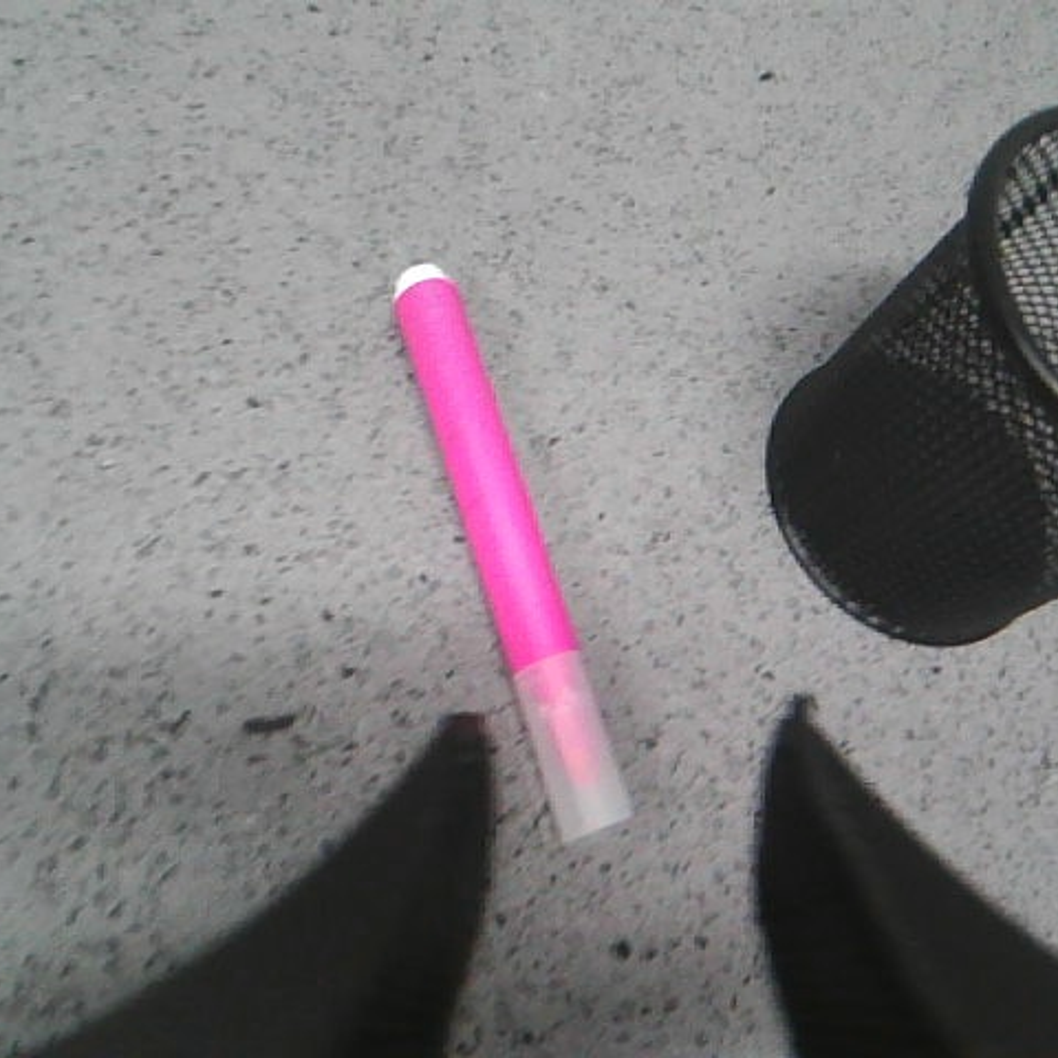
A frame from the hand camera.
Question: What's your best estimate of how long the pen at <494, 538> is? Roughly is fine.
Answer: 13 centimetres

